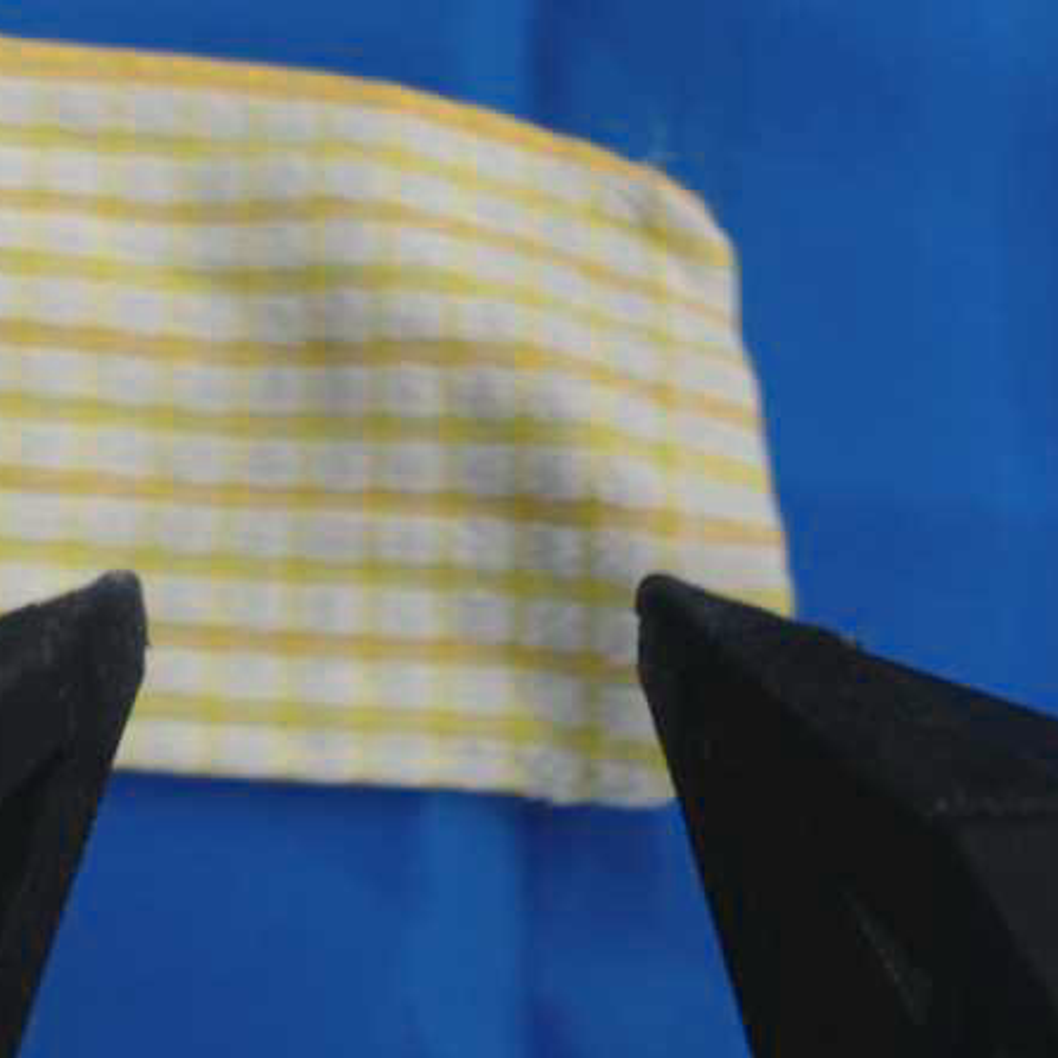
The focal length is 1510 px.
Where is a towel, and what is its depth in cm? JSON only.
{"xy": [361, 361], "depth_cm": 26.5}
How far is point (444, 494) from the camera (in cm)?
26.5
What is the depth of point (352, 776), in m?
0.26
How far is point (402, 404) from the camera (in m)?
0.27
